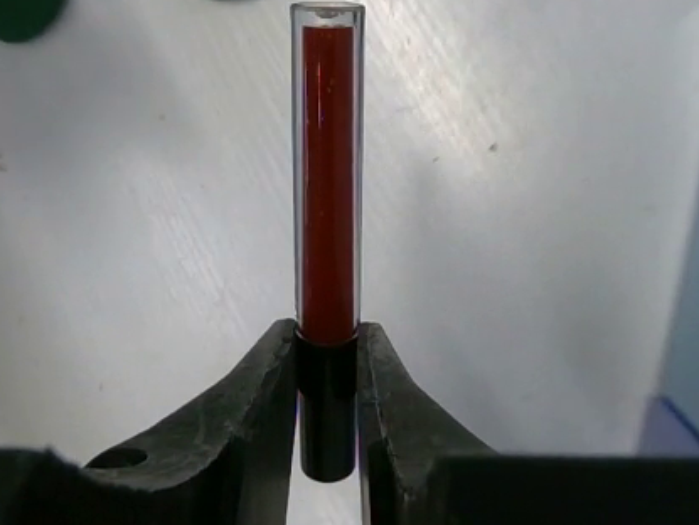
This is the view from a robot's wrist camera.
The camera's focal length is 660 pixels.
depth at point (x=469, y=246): 26.4 cm
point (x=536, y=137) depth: 25.6 cm
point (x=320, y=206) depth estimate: 12.3 cm
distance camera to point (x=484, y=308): 26.5 cm
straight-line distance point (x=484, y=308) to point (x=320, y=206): 15.7 cm
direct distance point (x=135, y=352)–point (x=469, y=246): 15.5 cm
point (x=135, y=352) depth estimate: 29.7 cm
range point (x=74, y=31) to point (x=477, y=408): 23.8 cm
